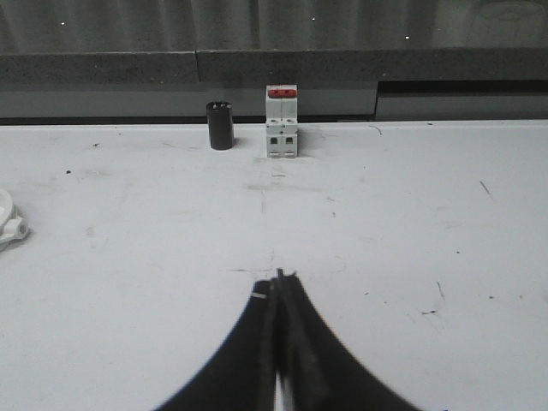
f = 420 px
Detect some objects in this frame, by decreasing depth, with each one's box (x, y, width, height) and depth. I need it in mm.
- black cylinder: [206, 102, 28, 48], 485 mm
- white circuit breaker: [265, 85, 33, 73], 464 mm

